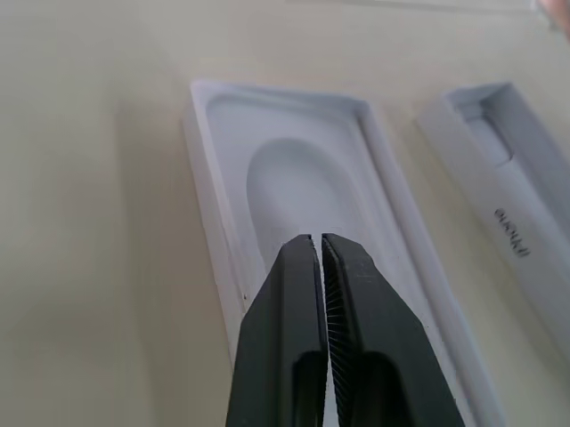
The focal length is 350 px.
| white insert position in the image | (293, 177) |
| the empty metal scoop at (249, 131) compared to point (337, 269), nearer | no empty metal scoop in this image |
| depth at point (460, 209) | 0.196 m |
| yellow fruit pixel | no yellow fruit in this image |
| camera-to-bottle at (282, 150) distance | not in the image |
